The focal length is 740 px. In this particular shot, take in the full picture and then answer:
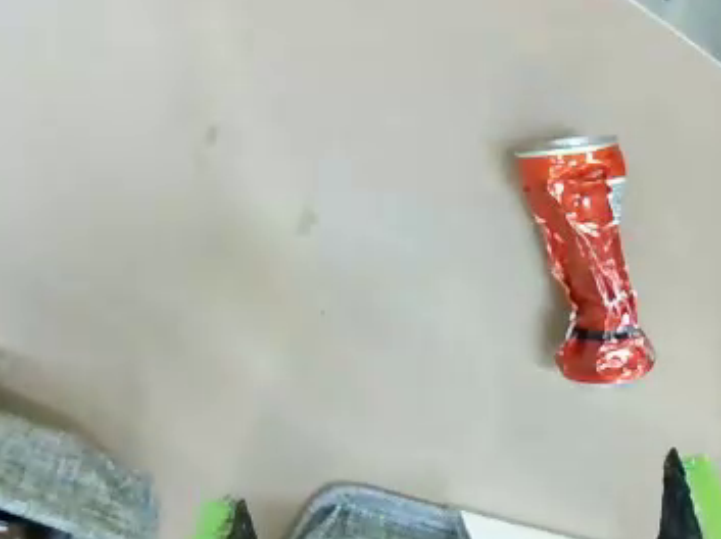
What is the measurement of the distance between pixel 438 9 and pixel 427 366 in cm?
17.2

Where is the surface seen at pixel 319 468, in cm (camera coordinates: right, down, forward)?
(-2.0, 9.5, 34.5)

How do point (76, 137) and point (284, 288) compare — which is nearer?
point (76, 137)

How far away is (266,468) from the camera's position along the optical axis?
335 mm

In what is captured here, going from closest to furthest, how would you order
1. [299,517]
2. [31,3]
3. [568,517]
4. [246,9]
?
1. [31,3]
2. [246,9]
3. [299,517]
4. [568,517]

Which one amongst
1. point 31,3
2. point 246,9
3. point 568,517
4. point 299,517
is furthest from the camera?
point 568,517

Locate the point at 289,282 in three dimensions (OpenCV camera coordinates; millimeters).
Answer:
(-32, 6, 329)

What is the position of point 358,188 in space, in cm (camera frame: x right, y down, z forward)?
(-0.1, -3.6, 33.3)

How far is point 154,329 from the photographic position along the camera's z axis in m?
0.311

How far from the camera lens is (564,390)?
38.5 centimetres

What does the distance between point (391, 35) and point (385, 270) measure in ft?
0.357

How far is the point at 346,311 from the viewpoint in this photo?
13.34 inches

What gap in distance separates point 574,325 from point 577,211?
59mm

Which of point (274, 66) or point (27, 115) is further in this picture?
point (274, 66)

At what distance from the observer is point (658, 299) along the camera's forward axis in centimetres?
40.0

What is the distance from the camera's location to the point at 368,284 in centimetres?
34.0

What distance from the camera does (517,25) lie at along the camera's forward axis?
1.144 ft

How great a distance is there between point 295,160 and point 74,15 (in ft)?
0.379

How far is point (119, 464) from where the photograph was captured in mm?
310

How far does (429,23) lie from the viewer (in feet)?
1.096

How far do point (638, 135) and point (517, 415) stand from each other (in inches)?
6.54

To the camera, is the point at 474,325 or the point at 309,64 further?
the point at 474,325

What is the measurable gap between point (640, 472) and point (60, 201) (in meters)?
0.352
